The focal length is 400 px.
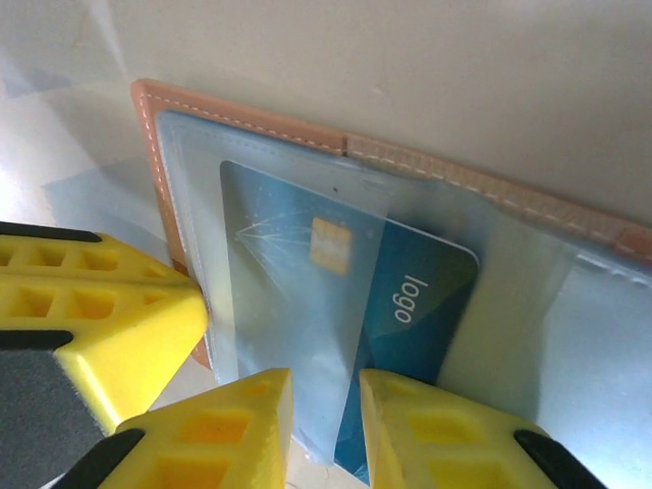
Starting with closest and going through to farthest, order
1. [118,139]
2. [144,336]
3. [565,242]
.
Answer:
1. [565,242]
2. [144,336]
3. [118,139]

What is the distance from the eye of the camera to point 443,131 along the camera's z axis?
0.062m

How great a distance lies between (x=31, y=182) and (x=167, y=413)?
18.2 centimetres

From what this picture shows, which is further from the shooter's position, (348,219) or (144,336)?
(144,336)

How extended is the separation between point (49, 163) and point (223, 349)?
0.382ft

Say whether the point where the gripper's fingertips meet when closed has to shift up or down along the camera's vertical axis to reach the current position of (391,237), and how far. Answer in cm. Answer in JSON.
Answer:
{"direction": "up", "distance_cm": 3.5}

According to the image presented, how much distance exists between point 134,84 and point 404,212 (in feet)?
0.267

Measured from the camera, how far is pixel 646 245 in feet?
0.166

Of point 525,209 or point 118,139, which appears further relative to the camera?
point 118,139

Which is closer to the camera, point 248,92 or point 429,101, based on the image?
point 429,101

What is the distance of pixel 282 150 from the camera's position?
7.5 cm

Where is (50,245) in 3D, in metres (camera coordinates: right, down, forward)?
(-0.078, 0.000, 0.113)

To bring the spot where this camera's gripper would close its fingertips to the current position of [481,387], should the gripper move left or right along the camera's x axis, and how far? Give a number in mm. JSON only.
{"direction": "right", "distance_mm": 27}

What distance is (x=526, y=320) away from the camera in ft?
0.202

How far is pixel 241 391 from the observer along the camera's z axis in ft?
0.255

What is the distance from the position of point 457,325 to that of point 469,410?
0.015 metres

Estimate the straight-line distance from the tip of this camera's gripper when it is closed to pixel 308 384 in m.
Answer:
0.012

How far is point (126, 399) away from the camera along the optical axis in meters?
0.101

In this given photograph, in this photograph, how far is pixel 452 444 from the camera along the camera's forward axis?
0.061 m

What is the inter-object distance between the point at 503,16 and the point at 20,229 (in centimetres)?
13.1

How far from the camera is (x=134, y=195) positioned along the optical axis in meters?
0.133

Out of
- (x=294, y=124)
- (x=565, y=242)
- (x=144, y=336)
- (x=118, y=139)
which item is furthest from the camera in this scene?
(x=118, y=139)

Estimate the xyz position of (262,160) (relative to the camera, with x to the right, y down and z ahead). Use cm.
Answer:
(-1.2, -1.7, 7.9)

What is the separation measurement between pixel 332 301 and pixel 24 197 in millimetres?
208

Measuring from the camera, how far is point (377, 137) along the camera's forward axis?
69mm

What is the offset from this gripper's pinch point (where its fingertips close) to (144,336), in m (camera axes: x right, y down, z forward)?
(-0.047, -0.010, 0.007)

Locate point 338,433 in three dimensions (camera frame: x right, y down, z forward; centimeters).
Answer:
(0.4, 5.0, 10.6)
